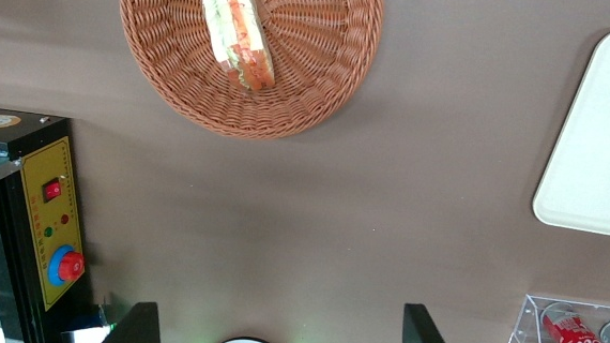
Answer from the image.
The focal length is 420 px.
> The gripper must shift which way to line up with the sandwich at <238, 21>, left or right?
left
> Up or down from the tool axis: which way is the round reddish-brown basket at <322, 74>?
up
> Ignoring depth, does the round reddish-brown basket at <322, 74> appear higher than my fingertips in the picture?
yes
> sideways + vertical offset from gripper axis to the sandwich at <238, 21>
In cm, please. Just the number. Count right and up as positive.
-6.4, 16.3
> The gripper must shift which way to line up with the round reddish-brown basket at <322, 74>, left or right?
right
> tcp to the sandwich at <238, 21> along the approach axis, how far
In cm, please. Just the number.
28.6
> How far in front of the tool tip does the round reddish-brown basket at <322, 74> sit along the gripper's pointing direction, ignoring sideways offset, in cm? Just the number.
37.9
